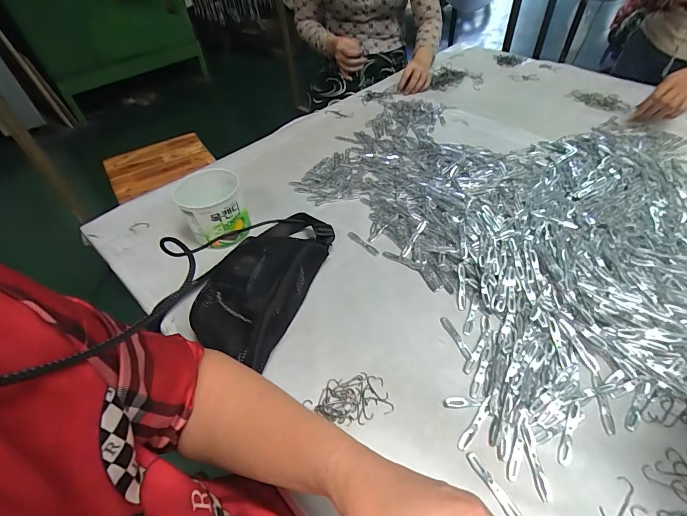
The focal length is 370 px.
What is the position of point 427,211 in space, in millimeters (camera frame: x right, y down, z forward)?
(141, -77, 613)

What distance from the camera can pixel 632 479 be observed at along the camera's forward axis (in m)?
0.341

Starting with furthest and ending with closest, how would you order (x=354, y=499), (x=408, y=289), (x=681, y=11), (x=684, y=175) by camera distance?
(x=681, y=11) → (x=684, y=175) → (x=408, y=289) → (x=354, y=499)

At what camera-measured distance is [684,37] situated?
0.912m

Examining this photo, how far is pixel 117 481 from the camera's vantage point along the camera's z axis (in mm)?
205

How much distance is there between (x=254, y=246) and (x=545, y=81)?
3.208ft

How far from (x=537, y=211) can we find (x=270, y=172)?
494 mm

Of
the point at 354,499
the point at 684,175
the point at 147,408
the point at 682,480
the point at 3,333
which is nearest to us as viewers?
the point at 3,333

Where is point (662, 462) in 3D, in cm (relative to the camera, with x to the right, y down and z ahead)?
(31.7, 20.3, 34.9)

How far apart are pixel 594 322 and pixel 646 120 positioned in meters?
0.614

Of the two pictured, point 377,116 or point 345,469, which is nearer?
point 345,469

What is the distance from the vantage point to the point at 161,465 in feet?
0.788

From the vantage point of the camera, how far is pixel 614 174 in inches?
25.41

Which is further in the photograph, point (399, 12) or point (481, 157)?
point (399, 12)

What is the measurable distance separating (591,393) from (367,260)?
0.329 metres

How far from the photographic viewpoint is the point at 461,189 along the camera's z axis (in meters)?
0.633

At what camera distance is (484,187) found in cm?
63.5

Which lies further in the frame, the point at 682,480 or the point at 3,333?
the point at 682,480

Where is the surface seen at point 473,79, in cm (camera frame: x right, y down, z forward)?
(37.0, -50.4, 104.6)

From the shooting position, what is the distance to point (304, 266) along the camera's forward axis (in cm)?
50.7

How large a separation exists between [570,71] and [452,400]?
1073 mm

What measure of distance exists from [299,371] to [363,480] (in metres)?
0.240

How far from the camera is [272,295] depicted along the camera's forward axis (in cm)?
45.6
